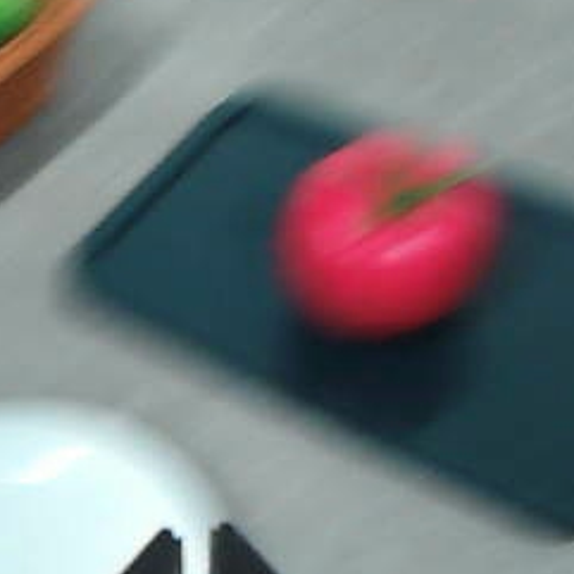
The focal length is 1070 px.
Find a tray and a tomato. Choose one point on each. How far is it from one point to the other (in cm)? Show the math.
Tray: at (534, 396), depth ≈ 43.2 cm
Tomato: at (391, 225), depth ≈ 41.7 cm
Offset across the image ≈ 9.1 cm
Depth offset = 43.2 − 41.7 = 1.5 cm
Distance = √(offset across the image² + depth offset²) = √(9.1² + 1.5²) = 9.2 cm
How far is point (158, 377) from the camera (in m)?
0.461
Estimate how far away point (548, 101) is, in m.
0.557
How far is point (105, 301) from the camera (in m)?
0.486
